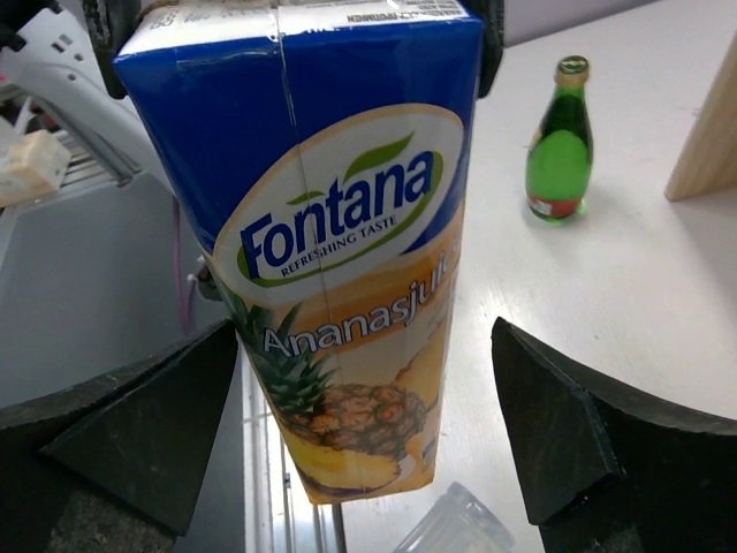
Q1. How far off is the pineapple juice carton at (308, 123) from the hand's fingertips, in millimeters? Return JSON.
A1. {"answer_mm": 78}

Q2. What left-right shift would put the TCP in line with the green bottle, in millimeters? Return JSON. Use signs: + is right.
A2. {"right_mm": 185}

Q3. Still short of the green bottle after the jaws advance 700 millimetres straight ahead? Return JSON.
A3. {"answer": false}

